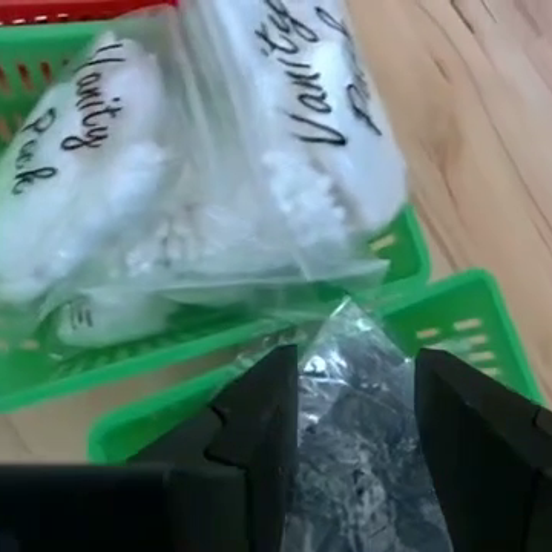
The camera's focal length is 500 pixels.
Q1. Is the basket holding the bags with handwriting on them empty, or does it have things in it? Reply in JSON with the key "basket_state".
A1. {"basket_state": "has things in it"}

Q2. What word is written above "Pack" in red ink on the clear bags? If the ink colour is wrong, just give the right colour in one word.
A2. Black

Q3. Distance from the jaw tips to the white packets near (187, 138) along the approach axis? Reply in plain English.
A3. I'd say 0.04 m.

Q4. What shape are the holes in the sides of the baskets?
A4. The holes are small, elongated slots with rounded ends.

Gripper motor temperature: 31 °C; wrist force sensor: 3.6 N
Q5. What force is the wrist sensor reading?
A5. 3.6 N

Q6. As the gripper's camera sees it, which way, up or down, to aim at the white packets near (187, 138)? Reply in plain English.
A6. Direction: up.

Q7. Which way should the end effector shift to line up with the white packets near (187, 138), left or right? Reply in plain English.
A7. Easy: left.

